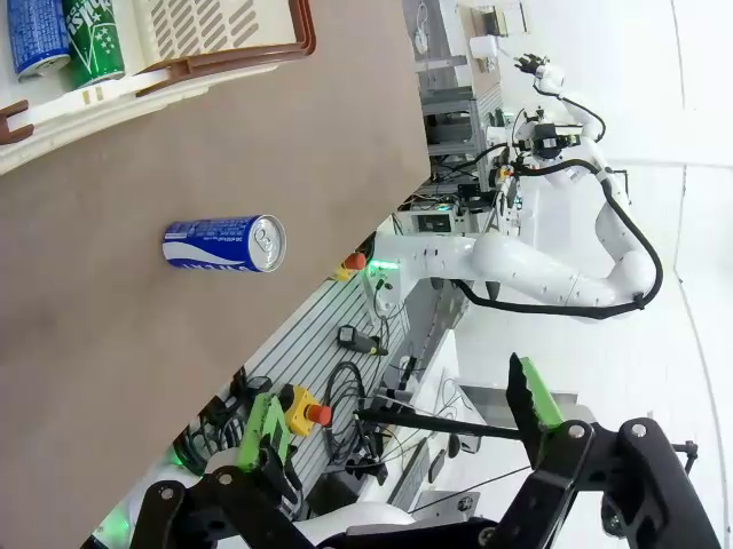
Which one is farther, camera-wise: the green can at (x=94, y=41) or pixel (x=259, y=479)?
green can at (x=94, y=41)

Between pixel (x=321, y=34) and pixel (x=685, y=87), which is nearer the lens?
pixel (x=321, y=34)

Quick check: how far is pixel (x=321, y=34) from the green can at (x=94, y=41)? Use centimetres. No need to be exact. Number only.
45

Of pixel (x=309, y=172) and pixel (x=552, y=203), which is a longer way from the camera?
pixel (x=552, y=203)

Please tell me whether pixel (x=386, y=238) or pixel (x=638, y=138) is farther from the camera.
pixel (x=638, y=138)

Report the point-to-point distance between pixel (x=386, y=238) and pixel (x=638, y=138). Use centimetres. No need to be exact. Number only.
375

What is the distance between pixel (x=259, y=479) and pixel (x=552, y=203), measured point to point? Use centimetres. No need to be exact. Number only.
397

